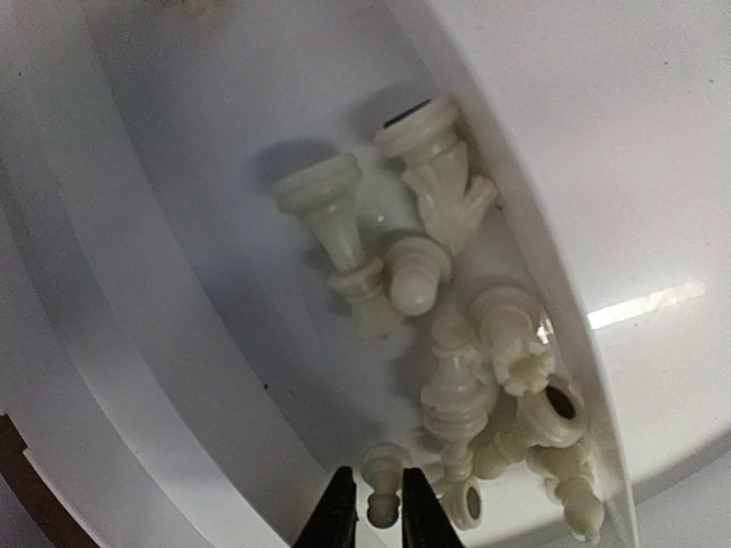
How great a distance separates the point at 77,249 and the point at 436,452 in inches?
5.19

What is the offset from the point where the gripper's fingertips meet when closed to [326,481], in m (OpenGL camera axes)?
(-0.017, -0.008, -0.016)

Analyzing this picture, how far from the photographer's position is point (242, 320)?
0.099 m

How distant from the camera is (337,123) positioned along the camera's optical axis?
0.270ft

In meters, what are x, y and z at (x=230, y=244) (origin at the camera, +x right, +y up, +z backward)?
(-0.037, 0.010, -0.094)

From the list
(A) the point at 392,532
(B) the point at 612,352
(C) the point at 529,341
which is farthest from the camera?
(A) the point at 392,532

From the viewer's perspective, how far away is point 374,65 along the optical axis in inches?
3.05

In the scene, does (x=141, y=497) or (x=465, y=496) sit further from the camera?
(x=141, y=497)

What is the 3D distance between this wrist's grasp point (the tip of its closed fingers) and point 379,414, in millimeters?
19

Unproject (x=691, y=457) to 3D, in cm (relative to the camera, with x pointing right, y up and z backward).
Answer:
(11.0, -6.0, -9.3)

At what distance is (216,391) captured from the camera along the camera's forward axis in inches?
3.38

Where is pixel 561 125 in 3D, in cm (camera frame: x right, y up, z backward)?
(4.2, 3.6, -7.5)

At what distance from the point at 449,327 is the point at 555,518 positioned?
0.086 meters

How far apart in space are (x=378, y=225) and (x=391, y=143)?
2.2cm

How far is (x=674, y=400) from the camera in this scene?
0.089 metres

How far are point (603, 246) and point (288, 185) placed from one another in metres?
0.073

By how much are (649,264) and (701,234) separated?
0.063ft

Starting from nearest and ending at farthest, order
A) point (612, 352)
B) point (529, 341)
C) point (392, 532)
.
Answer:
point (529, 341) → point (612, 352) → point (392, 532)

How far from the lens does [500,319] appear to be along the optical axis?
0.081m

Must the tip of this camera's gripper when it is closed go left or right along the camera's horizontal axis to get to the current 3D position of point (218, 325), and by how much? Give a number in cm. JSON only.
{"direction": "left", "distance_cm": 4.4}

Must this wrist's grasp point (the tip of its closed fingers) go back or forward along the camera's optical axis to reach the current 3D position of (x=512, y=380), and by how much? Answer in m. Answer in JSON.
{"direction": "back", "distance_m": 0.028}

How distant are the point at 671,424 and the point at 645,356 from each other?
0.100 ft

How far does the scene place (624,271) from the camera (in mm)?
82

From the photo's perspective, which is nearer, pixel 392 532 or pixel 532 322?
pixel 532 322

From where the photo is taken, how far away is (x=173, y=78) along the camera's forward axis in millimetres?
83

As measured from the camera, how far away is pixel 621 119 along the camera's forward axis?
0.238 feet

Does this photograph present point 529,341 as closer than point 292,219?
Yes
